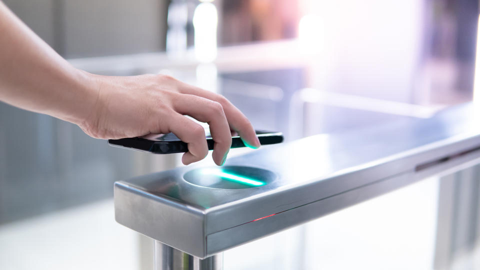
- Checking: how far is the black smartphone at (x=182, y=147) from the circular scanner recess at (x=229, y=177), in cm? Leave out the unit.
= 6.9
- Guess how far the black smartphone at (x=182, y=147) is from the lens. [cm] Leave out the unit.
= 60.9
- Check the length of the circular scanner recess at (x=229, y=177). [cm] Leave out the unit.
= 8.2
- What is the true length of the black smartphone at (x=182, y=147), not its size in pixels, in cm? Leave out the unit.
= 14.3
